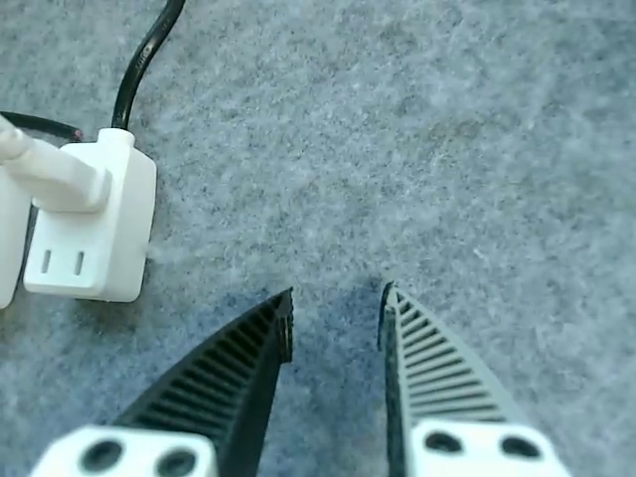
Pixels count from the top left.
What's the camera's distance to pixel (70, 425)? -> 17.4 centimeters
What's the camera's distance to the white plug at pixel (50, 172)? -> 15.1 centimeters
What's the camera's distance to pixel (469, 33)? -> 17.3 centimeters
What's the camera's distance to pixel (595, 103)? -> 15.4 centimeters
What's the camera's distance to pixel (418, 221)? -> 16.0 centimeters
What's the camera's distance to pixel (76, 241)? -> 16.8 centimeters
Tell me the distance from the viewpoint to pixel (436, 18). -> 17.8 centimeters
